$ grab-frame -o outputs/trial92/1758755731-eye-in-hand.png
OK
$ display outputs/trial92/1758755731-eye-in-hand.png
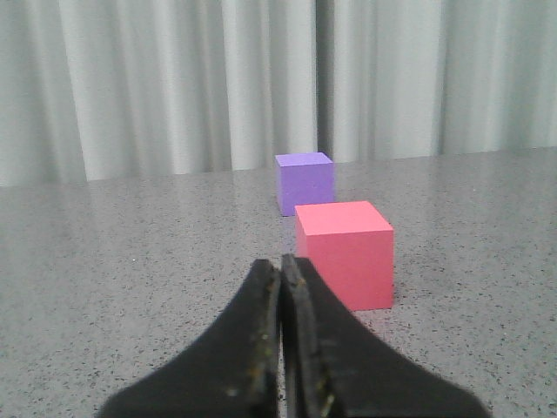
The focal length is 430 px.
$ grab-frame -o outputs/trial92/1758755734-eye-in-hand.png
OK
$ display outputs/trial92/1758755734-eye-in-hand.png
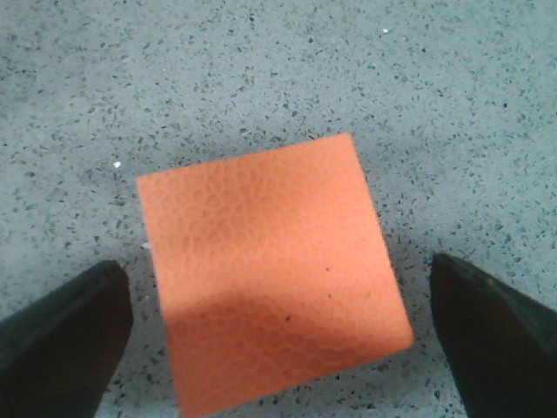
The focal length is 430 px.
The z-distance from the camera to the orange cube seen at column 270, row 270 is 0.107 m.
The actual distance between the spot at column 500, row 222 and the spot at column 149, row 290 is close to 0.147 m.
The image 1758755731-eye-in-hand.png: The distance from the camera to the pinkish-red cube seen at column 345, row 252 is 0.289 m.
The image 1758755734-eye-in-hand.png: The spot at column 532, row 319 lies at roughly 0.070 m from the camera.
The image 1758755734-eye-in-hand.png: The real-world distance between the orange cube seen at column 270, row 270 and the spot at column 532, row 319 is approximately 0.057 m.
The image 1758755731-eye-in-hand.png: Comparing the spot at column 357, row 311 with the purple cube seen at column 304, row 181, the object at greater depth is the purple cube seen at column 304, row 181.
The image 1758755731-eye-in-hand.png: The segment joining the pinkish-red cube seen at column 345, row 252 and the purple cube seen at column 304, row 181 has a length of 0.201 m.
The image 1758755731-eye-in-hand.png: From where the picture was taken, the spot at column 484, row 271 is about 0.352 m away.
